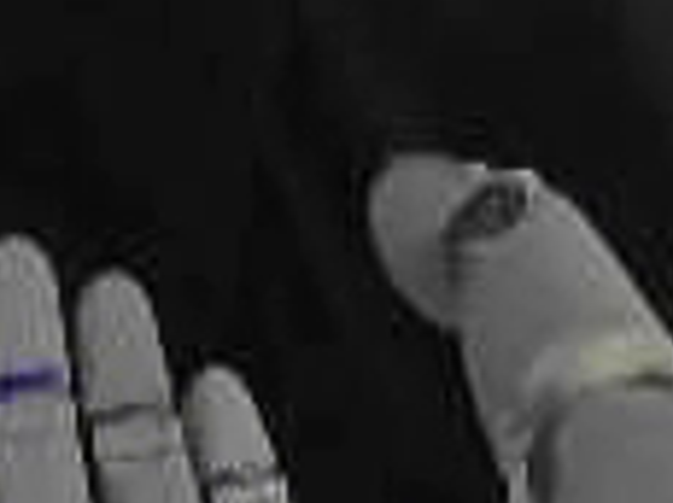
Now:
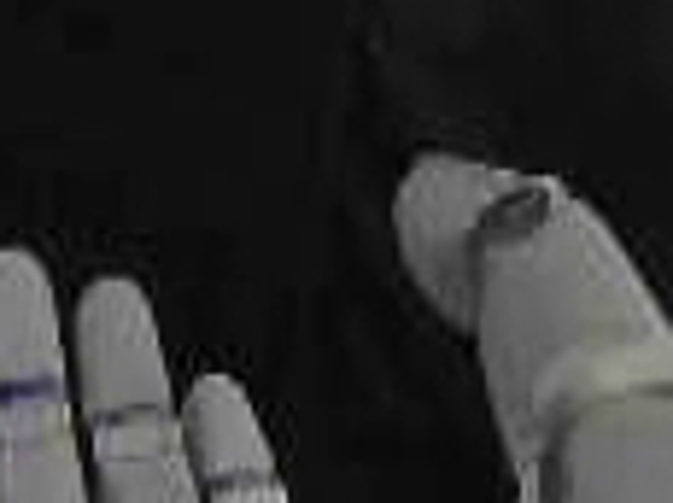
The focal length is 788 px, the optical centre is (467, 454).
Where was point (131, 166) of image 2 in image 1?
[58, 120]
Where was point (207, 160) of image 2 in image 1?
[136, 121]
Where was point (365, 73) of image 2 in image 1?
[305, 45]
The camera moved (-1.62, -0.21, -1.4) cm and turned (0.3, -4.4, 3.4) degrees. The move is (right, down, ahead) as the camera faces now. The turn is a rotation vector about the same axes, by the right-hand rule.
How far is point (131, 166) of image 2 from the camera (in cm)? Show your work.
Match in image 1: (58, 120)
Lens distortion: too large to triangulate
Depth ≈ 53.4 cm
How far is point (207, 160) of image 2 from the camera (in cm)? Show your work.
Match in image 1: (136, 121)
Lens distortion: too large to triangulate
Depth ≈ 56.2 cm
